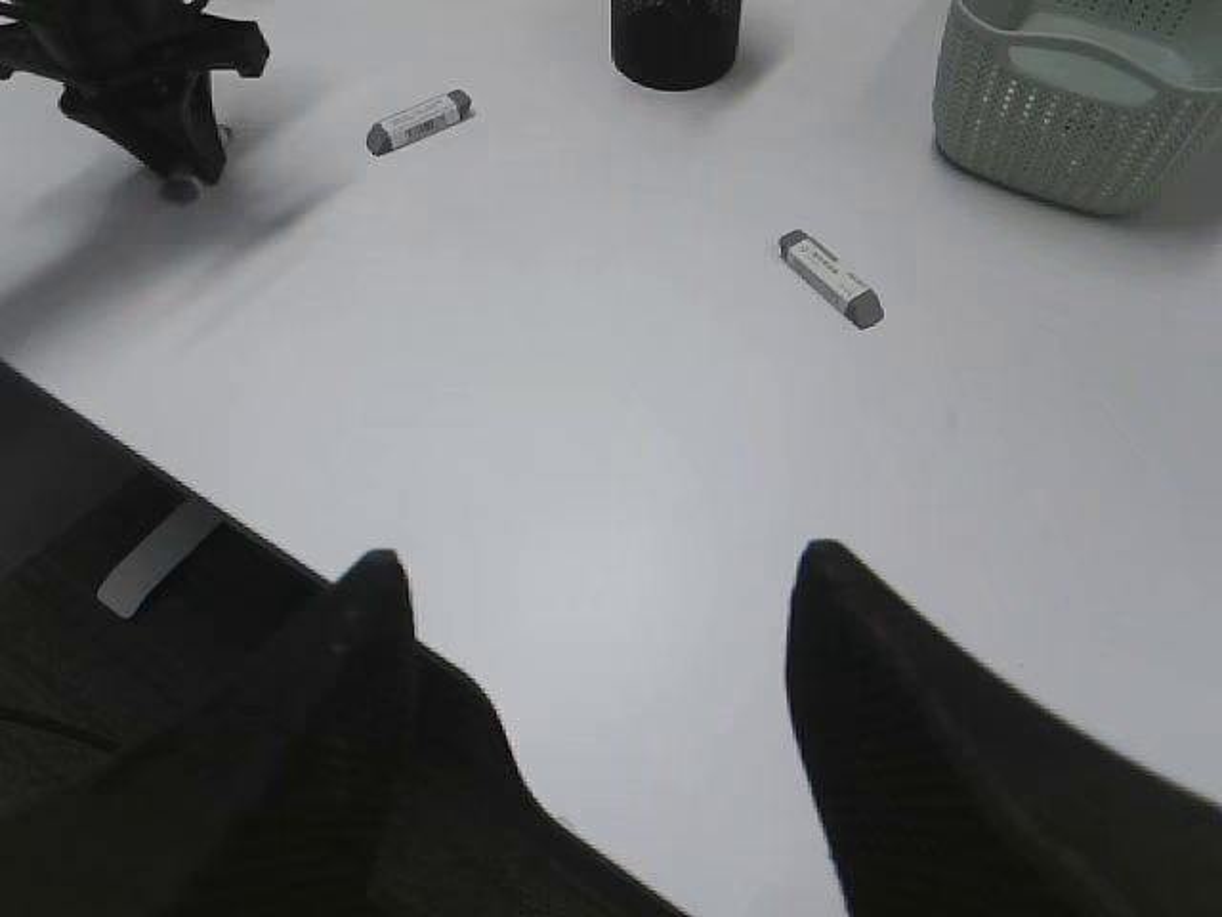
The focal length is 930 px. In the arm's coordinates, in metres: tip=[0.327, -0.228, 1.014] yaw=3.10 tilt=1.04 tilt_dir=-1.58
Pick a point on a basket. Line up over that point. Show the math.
Basket: at (1079, 104)
Spot straight below the gripper: (629, 908)
Gap right in the image ≈ 0.221 m
Gap up in the image ≈ 0.324 m
Image right, in the arm's axes = (cos(yaw), sin(yaw)) = (cos(3.10), sin(3.10)) = (-0.999, 0.042)
Image up, in the arm's axes = (-sin(yaw), cos(yaw)) = (-0.042, -0.999)
Move = gap right × image right + gap up × image up = 0.221 × (-0.999, 0.042) + 0.324 × (-0.042, -0.999) = (-0.234, -0.314) m
Goal = tip + move = (0.327, -0.228) + (-0.234, -0.314) = (0.093, -0.542) m
Distance to move = √((-0.234)² + (-0.314)²) = 0.392 m
Lined up before moving (within 0.02 m)? 0.392 ≥ 0.02, so no
